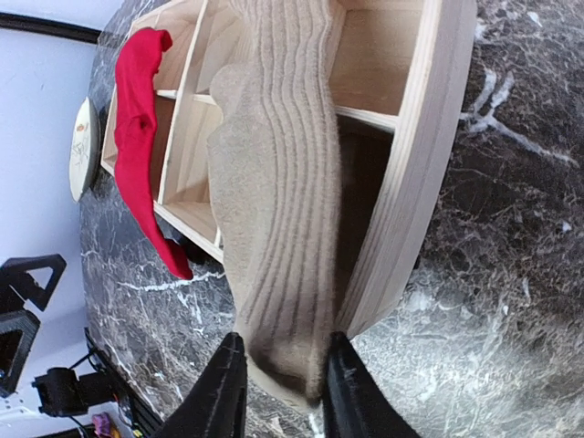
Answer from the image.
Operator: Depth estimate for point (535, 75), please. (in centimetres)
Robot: 9.6 cm
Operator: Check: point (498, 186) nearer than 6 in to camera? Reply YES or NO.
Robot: YES
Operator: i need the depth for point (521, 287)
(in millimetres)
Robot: 106 mm
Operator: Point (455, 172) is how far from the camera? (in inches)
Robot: 5.0 in
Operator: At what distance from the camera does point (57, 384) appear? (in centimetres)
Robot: 38.3 cm
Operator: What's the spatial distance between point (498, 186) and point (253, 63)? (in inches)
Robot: 4.7 in
